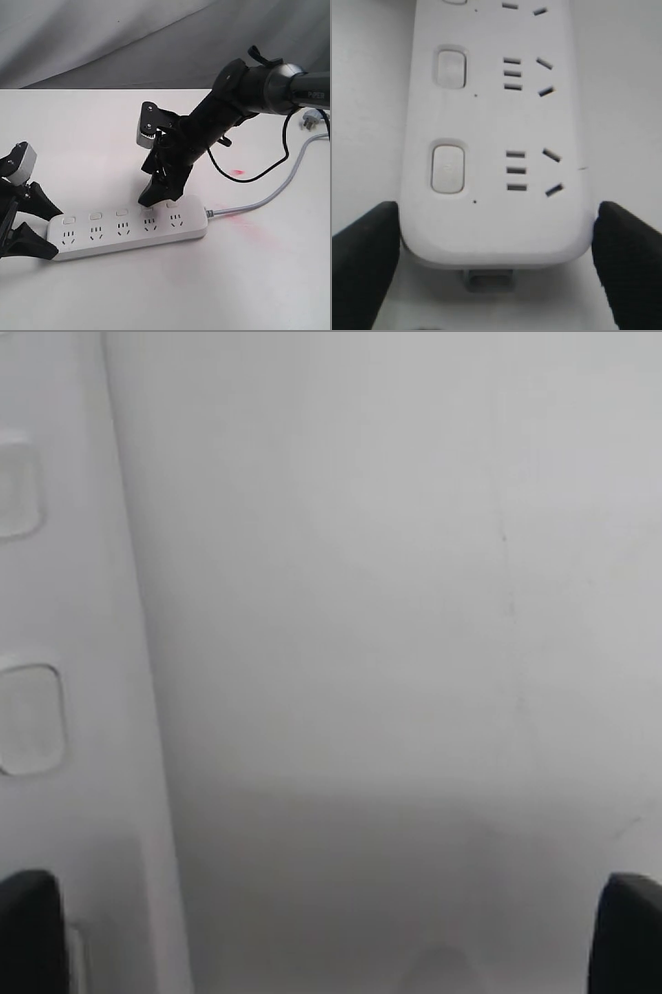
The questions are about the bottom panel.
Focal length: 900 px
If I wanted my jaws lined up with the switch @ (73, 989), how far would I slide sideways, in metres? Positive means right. -0.030
